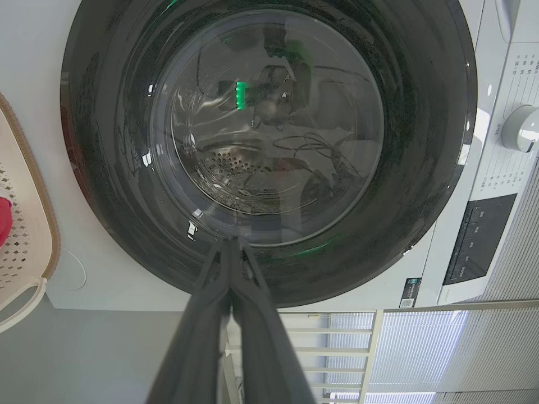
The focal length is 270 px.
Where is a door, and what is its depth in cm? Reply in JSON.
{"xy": [266, 139], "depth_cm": 34.7}
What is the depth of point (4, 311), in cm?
34.0
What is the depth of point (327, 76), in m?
0.302
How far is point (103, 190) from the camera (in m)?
0.335
